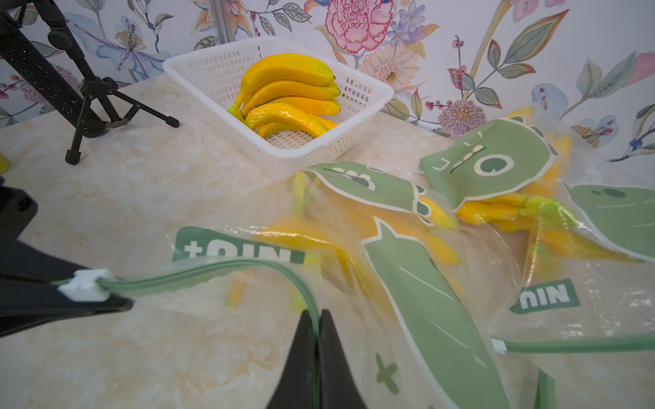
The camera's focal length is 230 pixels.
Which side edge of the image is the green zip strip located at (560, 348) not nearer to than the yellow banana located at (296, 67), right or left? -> left
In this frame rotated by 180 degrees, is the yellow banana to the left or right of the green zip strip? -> right
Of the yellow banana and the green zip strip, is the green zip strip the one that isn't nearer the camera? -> no
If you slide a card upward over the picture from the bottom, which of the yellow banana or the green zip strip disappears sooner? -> the green zip strip
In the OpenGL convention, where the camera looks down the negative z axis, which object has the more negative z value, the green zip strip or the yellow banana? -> the yellow banana
